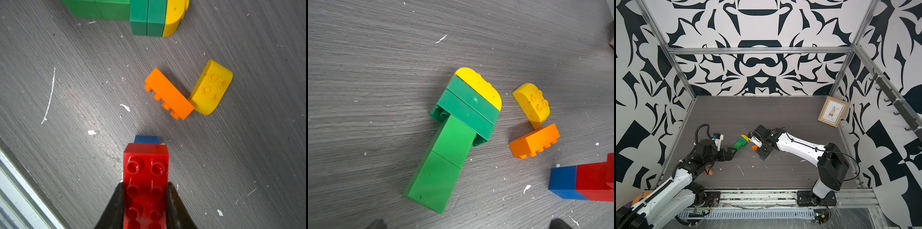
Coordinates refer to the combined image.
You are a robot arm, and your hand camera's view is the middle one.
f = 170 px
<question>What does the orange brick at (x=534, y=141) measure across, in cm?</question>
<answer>2.7cm</answer>
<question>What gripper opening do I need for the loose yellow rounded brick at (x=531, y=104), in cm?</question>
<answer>3.4cm</answer>
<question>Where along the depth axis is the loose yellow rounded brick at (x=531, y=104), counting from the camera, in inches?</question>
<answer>9.3in</answer>
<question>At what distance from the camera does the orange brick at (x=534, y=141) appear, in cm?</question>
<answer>20.2cm</answer>
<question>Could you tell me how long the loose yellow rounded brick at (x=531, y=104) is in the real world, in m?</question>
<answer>0.058m</answer>
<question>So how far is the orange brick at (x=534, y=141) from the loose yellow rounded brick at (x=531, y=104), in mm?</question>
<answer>59mm</answer>
